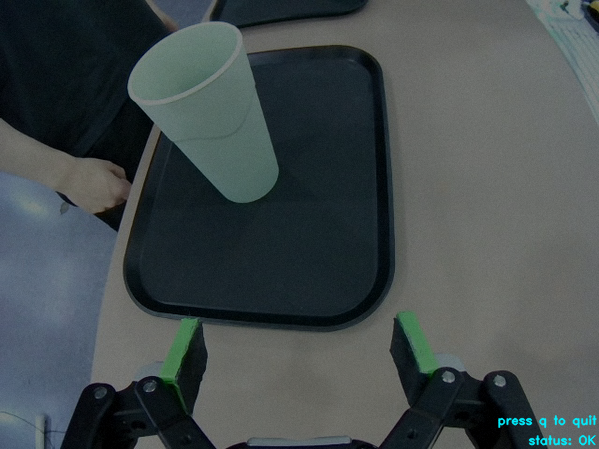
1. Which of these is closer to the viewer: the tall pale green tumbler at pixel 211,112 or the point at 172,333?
tall pale green tumbler at pixel 211,112
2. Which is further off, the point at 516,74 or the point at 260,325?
point at 516,74
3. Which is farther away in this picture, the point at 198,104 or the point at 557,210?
point at 557,210
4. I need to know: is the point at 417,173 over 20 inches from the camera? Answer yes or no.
no
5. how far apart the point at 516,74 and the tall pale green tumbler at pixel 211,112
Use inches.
15.5
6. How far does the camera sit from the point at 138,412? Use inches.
3.3
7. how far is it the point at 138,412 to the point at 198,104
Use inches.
6.9
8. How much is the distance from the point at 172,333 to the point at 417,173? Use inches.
11.2
